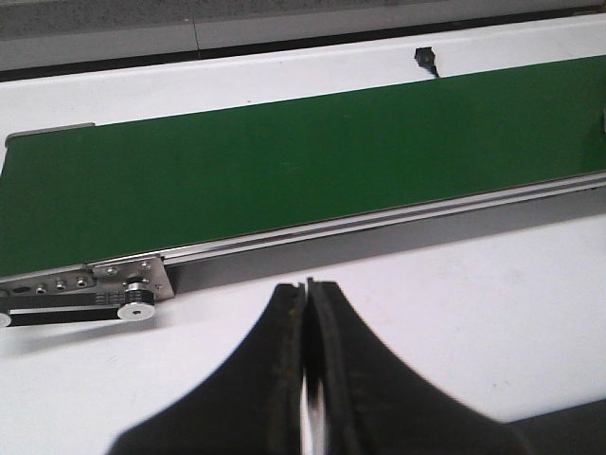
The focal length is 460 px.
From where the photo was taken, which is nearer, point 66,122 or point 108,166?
point 108,166

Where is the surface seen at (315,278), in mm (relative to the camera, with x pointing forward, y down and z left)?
(421, 65, -11)

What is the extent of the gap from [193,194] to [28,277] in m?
0.132

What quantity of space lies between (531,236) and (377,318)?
6.97 inches

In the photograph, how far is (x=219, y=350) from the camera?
0.377m

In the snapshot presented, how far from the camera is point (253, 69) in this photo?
0.600 metres

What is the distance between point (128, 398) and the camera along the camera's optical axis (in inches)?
13.92

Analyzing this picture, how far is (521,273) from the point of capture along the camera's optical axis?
1.393 ft

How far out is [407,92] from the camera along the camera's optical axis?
466mm

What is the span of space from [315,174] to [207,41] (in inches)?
11.99

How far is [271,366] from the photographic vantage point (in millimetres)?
77

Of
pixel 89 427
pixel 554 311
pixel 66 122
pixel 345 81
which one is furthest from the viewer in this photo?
pixel 345 81

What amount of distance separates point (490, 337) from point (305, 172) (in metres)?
0.207

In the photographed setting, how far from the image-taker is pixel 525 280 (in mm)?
421

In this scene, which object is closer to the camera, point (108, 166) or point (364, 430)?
point (364, 430)

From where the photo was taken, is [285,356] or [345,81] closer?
[285,356]

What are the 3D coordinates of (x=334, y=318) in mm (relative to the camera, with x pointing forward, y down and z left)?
(97, 23, -6)

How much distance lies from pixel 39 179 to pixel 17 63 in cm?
26.9

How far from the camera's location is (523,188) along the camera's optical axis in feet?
1.297

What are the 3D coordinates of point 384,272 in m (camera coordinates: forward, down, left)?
(0.424, 0.060, -0.074)

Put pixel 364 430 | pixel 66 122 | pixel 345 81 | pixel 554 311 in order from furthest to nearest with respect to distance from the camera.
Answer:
1. pixel 345 81
2. pixel 66 122
3. pixel 554 311
4. pixel 364 430

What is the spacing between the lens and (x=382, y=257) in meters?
0.434

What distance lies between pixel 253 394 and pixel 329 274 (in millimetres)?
358
